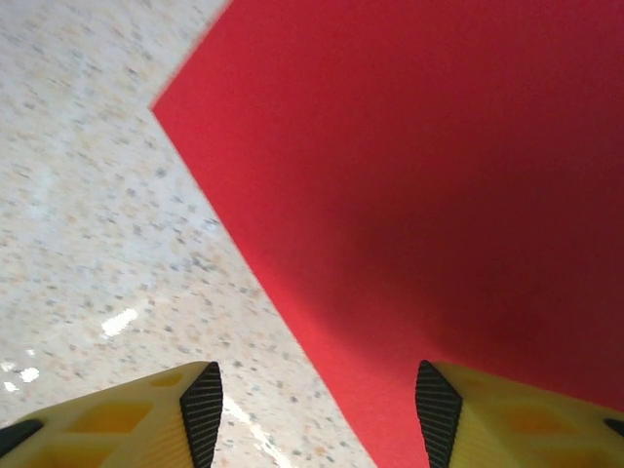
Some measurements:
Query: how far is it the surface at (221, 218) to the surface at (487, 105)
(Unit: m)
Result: ~0.090 meters.
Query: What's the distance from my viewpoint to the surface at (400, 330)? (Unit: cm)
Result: ~11.0 centimeters.
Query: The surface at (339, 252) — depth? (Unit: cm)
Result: ~11.6 centimeters.
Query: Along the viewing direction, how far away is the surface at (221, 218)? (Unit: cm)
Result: ~13.5 centimeters.
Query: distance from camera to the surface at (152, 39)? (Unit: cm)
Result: ~14.2 centimeters.
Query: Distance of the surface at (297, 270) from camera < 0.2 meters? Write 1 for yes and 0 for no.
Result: 1
